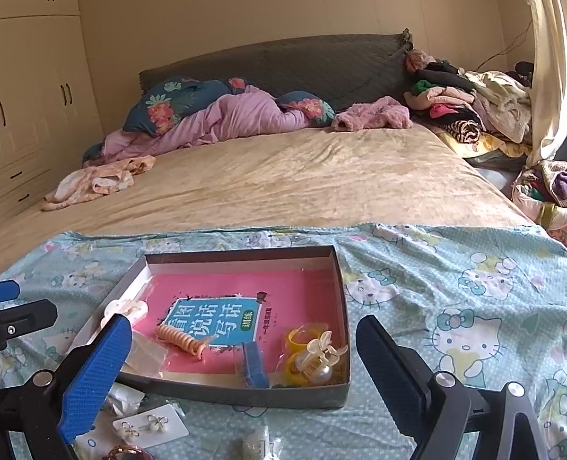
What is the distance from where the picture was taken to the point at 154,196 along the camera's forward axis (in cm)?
78.6

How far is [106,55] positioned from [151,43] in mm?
560

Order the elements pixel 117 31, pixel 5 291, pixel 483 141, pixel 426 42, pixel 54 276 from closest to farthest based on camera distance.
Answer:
pixel 5 291
pixel 54 276
pixel 483 141
pixel 426 42
pixel 117 31

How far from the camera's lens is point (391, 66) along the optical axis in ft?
5.472

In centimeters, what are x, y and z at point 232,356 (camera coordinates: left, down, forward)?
(5.1, 13.4, 28.4)

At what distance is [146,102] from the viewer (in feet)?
4.227

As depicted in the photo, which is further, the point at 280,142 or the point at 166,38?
the point at 166,38

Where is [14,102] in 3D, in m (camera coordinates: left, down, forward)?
(2.058, -1.058, 1.364)

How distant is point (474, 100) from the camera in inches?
49.66

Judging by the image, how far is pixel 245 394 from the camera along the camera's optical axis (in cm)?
21.4

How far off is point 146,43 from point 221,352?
8.991 feet

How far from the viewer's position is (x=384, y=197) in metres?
0.631

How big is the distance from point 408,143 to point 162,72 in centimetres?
199.7

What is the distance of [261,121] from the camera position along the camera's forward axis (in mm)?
1442

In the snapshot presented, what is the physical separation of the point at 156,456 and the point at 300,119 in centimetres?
152.5

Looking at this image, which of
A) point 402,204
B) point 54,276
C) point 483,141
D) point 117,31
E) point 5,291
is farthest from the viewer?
point 117,31

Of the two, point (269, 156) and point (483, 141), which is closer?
point (269, 156)

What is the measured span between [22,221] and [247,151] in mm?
1012

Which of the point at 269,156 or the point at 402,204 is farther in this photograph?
the point at 269,156

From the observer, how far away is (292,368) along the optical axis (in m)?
0.249

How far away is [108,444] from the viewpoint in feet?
0.592

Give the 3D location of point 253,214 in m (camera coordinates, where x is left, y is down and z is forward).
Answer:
(0.062, -0.033, 0.609)

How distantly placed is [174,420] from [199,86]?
167.5 centimetres
